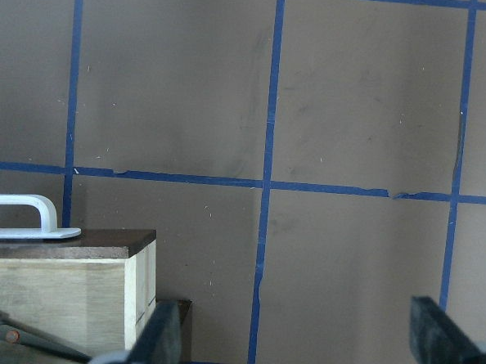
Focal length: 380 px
**How far must the arm move sideways so the gripper is aligned with the white handle? Report lengths in millimeters. Use a full sentence.**
The lateral offset of the white handle from the gripper fingertips is 219 mm left.

